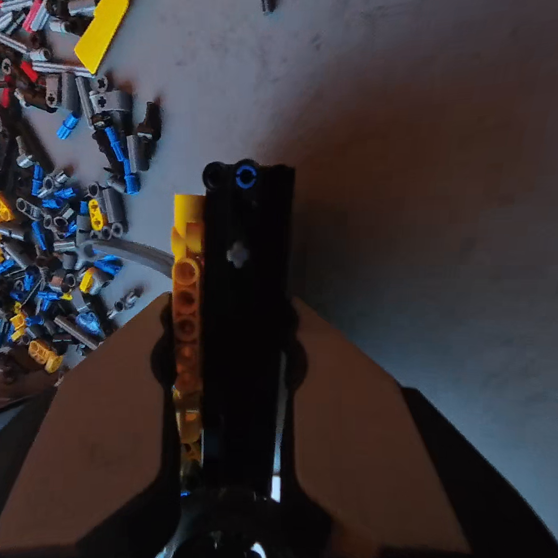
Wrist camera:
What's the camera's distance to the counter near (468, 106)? roughly 16.2 centimeters
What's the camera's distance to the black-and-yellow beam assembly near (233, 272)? roughly 11.7 centimeters
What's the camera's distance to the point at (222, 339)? roughly 11.8 centimeters
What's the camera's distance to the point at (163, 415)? roughly 8.1 centimeters
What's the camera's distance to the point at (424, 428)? roughly 8.3 centimeters
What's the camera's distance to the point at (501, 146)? roughly 16.0 centimeters
